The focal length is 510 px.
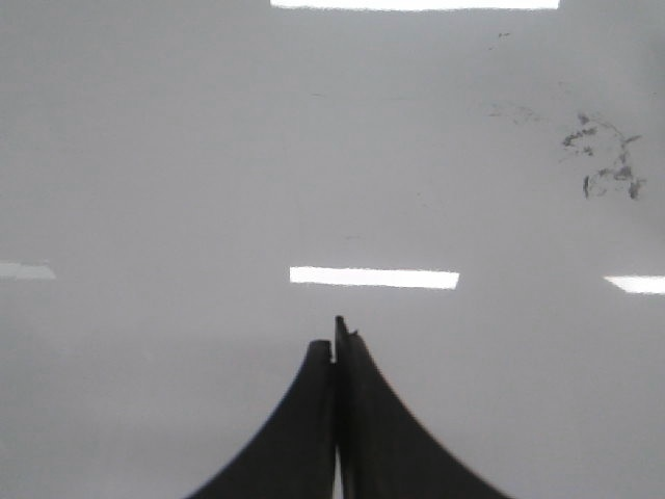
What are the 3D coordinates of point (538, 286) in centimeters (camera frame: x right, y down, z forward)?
(13.6, 3.2, 33.3)

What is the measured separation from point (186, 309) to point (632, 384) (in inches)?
11.28

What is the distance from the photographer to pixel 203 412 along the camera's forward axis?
0.32 m

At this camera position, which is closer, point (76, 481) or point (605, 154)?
point (76, 481)

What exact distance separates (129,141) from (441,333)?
0.24m

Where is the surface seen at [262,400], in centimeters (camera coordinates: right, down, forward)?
(-4.2, 10.3, 32.5)

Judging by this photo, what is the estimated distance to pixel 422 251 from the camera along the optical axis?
0.34m

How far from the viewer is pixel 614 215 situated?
34.0cm

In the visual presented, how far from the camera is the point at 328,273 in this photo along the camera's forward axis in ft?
1.10

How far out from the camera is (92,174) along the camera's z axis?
0.35 m

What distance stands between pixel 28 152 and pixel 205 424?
0.711 feet

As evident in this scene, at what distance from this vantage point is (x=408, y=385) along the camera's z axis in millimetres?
326

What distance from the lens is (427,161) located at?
346 millimetres

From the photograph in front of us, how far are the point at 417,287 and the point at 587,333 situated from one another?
0.364ft

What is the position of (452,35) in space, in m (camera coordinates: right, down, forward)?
(0.086, -0.141, 0.360)

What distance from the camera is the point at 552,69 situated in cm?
35.5

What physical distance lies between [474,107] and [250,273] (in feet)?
0.62

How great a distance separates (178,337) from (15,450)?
0.398 feet

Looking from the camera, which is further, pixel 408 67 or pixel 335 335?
pixel 408 67

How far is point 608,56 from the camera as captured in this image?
35.6 centimetres
